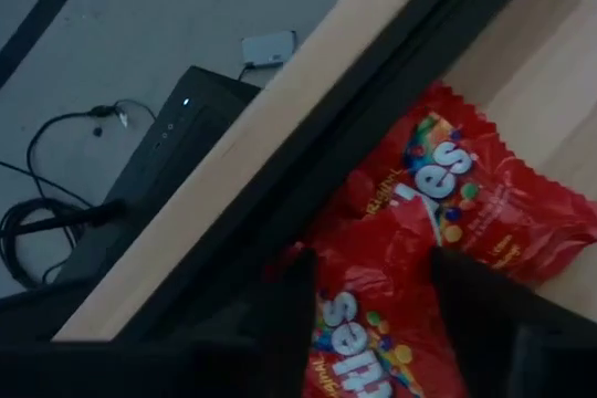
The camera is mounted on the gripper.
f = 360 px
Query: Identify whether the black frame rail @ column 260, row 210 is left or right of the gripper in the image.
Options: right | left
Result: left
